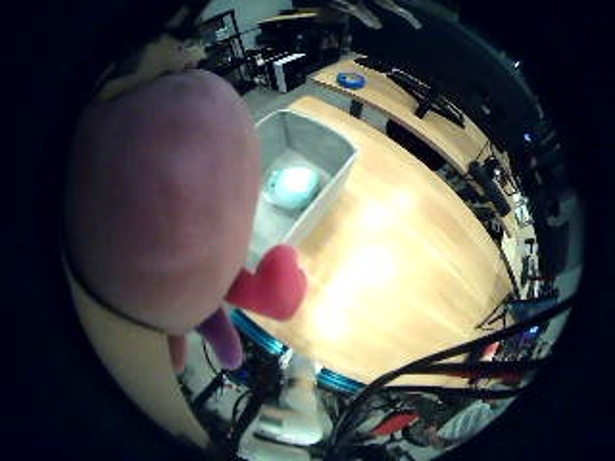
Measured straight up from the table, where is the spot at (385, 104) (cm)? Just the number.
6.8
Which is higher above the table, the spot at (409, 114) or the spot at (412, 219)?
spot at (409, 114)
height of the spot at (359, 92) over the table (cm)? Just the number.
6.8
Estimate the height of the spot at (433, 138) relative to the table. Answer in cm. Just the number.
6.9
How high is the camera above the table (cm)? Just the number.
38.9
